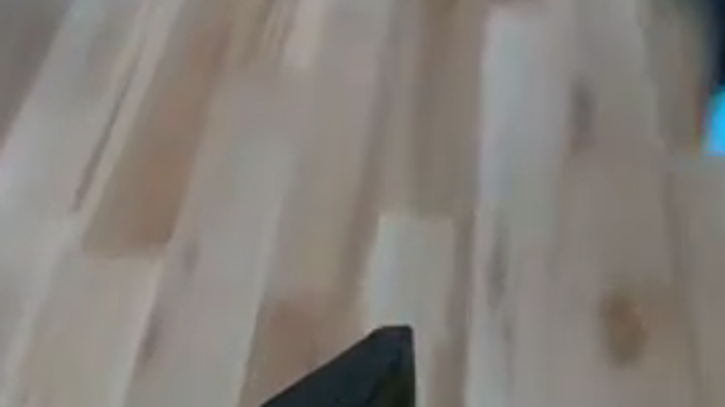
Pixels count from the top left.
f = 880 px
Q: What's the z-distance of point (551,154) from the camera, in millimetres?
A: About 415 millimetres
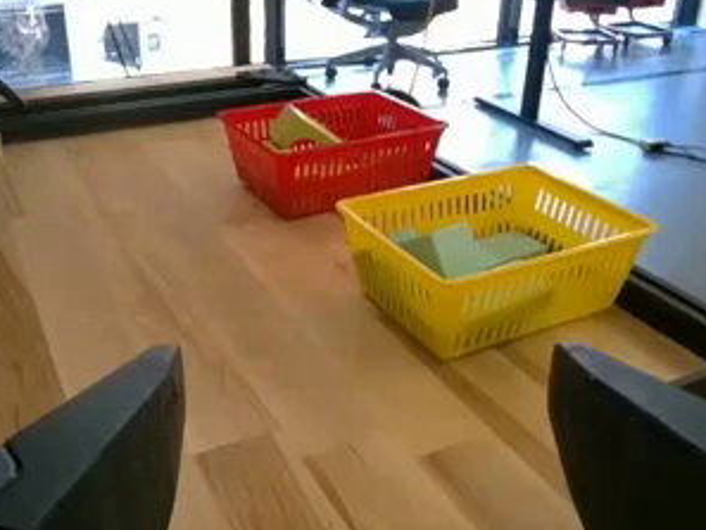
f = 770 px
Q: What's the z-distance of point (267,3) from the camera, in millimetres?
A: About 3474 millimetres
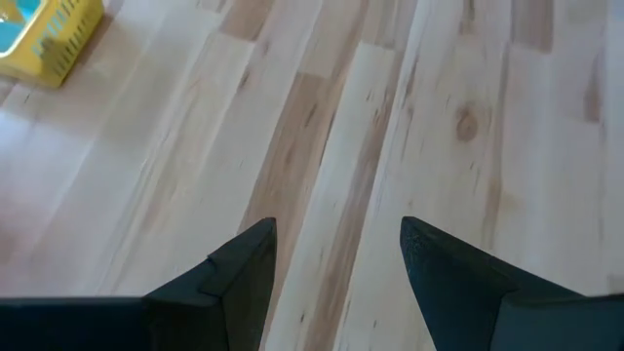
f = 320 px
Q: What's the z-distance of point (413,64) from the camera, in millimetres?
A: About 283 millimetres
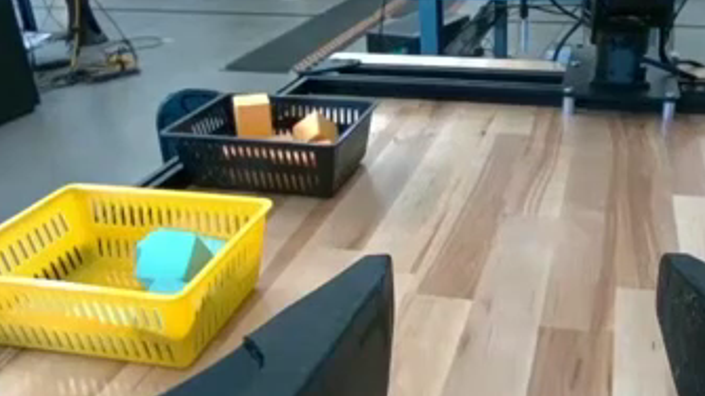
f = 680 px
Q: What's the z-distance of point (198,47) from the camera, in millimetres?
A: About 4126 millimetres
